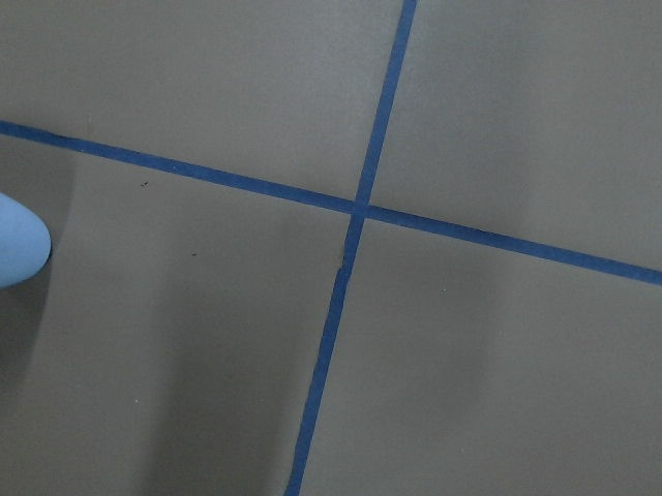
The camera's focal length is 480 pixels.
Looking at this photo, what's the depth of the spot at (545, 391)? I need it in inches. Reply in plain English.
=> The spot at (545, 391) is at a depth of 13.3 inches.
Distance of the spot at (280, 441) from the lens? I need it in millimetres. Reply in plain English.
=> Relative to the camera, the spot at (280, 441) sits at a depth of 338 millimetres.
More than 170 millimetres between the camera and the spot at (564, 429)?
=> Yes.
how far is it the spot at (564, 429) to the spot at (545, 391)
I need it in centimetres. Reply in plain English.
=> The spot at (545, 391) lies at a distance from the spot at (564, 429) of about 2.9 centimetres.
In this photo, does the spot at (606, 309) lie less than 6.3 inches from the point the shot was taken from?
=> No.
